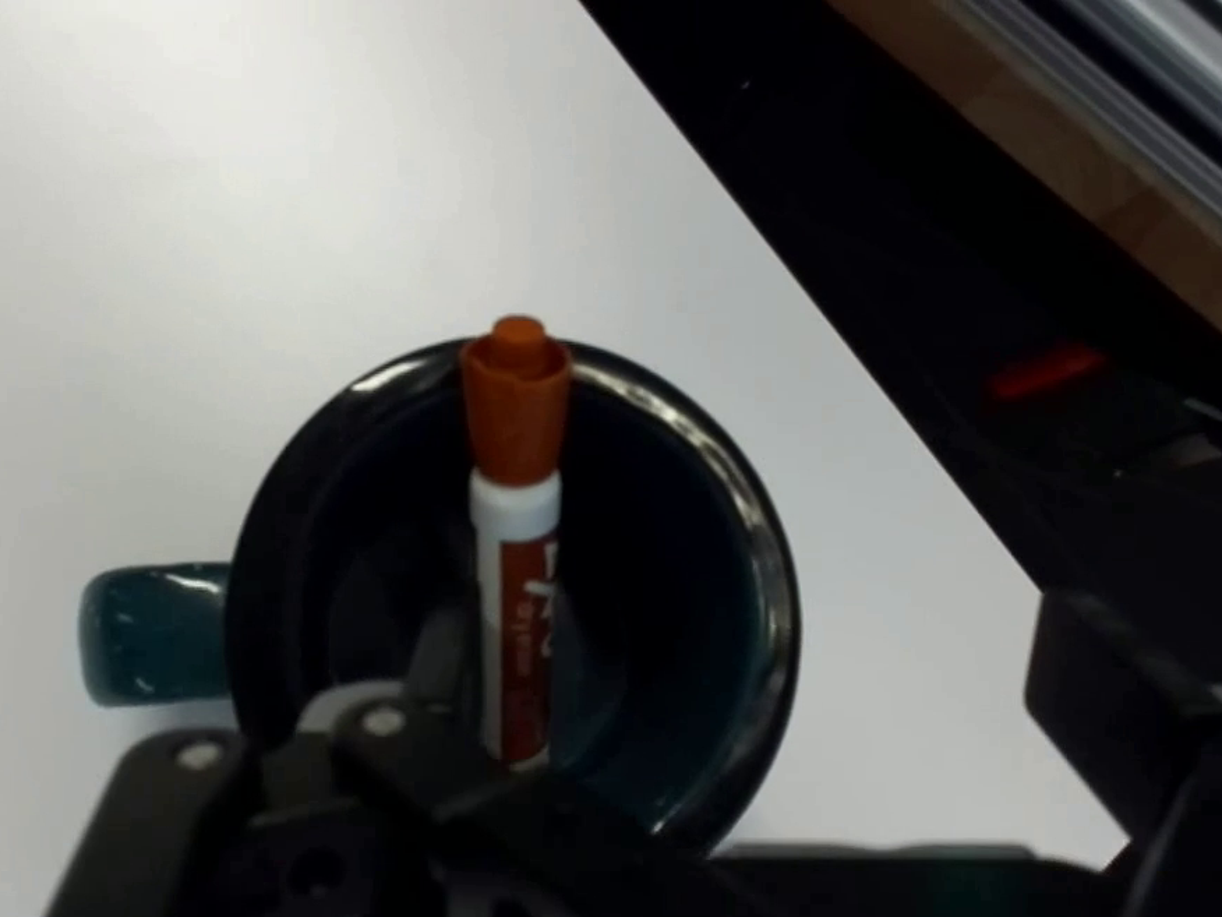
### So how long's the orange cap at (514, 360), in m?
0.030 metres.

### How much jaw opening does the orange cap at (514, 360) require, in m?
0.018 metres.

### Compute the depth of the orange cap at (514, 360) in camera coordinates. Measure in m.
0.170 metres.

